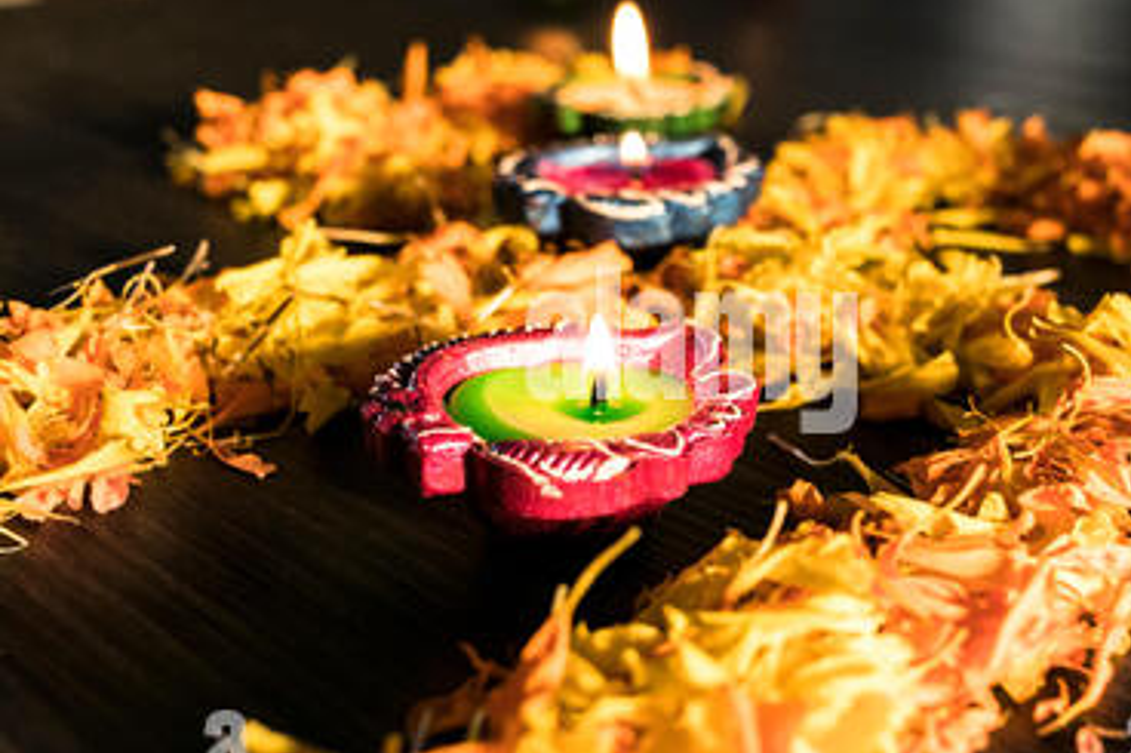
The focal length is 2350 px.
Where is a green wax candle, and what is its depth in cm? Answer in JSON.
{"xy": [567, 404], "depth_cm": 48.9}
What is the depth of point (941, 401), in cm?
55.5
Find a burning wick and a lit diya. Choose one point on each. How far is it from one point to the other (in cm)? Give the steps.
Burning wick: pixel (600, 364), depth ≈ 48.0 cm
Lit diya: pixel (567, 419), depth ≈ 48.3 cm
Offset in the image plane ≈ 1.3 cm
Depth offset = 48.3 - 48.0 = 0.3 cm
Distance = √(offset in the image plane² + depth offset²) = √(1.3² + 0.3²) = 1.3 cm
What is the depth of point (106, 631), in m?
0.45
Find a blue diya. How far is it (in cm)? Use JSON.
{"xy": [628, 189], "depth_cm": 62.3}
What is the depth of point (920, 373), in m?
0.55
